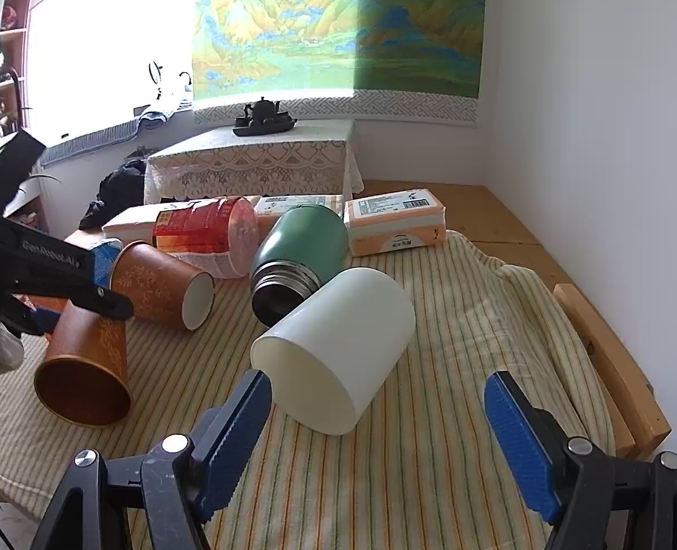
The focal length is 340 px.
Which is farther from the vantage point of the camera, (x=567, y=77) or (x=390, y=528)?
(x=567, y=77)

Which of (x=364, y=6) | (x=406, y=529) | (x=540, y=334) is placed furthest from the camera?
(x=364, y=6)

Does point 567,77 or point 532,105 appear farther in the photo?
point 532,105

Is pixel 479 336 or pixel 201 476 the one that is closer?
pixel 201 476

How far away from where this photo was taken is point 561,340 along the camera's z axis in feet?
0.893

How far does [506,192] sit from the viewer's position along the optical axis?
1.417 m

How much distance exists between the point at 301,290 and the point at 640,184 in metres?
0.845

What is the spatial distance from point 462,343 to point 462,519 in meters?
0.147

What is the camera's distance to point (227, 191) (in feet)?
3.579

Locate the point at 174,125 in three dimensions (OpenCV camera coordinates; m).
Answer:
(-0.913, -0.812, 1.603)

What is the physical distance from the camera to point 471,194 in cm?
157.5

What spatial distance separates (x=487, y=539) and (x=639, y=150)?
894 millimetres

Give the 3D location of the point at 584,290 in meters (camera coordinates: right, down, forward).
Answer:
(0.736, 0.042, 0.843)

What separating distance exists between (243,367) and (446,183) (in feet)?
5.533

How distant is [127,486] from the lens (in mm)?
60

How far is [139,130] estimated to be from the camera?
1.591m

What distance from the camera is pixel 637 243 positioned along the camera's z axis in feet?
1.957

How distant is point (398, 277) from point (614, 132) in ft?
2.712

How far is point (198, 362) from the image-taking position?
25.9 centimetres

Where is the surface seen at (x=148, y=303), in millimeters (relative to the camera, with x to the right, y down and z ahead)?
(-165, 24, 264)

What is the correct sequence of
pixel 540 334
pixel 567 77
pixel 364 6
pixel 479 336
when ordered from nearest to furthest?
pixel 479 336, pixel 540 334, pixel 567 77, pixel 364 6

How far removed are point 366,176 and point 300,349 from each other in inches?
65.81

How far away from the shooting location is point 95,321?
7.24 inches
